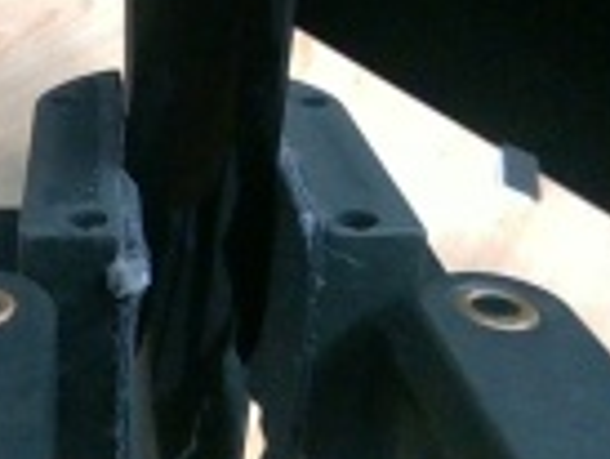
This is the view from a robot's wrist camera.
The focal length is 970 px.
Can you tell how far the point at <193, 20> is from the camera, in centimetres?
8.1 cm
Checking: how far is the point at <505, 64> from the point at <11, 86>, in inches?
35.3 in
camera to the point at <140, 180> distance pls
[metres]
0.090 m
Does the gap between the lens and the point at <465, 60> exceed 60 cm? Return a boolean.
True
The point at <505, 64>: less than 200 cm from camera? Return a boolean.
True
